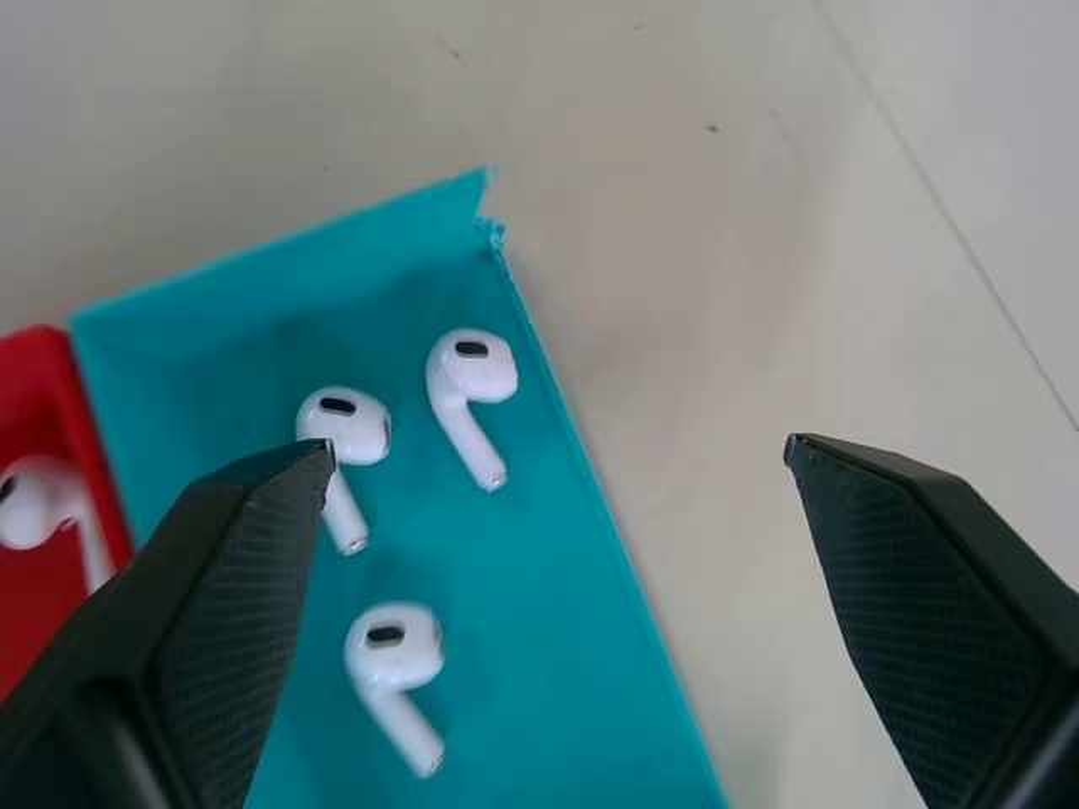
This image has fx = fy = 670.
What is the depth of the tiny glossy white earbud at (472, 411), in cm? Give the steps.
Physical size ≈ 3.5 cm
Opposite edges: (472, 329), (472, 476)
Size in the image = 476 - 329 = 147 px
Depth = focal length × physical size / size in the image = 670 × 3.5 / 147 = 16.0 cm
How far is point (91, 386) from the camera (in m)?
0.13
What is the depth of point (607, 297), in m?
0.16
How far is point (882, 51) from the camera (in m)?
0.17
